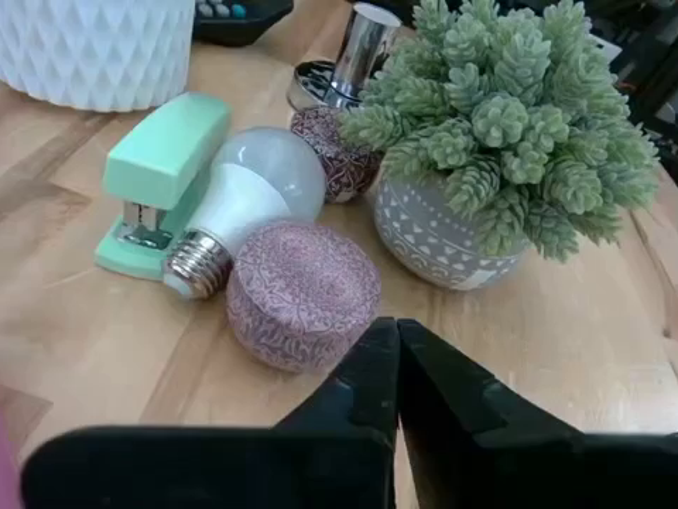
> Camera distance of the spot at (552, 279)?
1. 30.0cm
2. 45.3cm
1
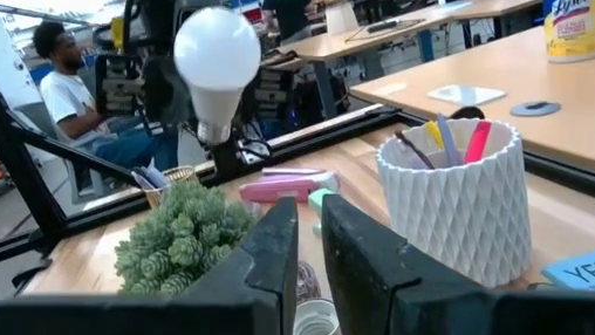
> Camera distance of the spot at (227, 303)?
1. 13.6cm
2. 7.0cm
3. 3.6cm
3
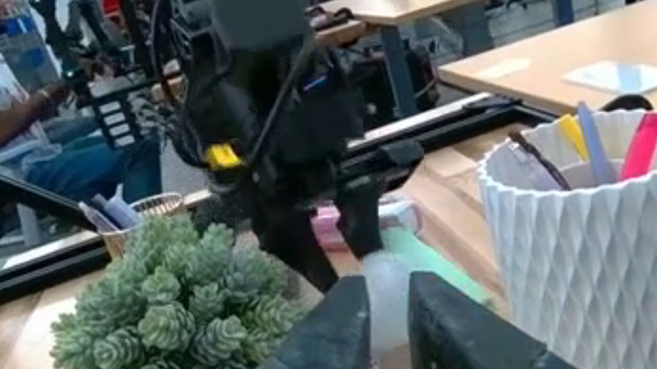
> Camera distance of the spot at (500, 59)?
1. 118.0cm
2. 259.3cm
1
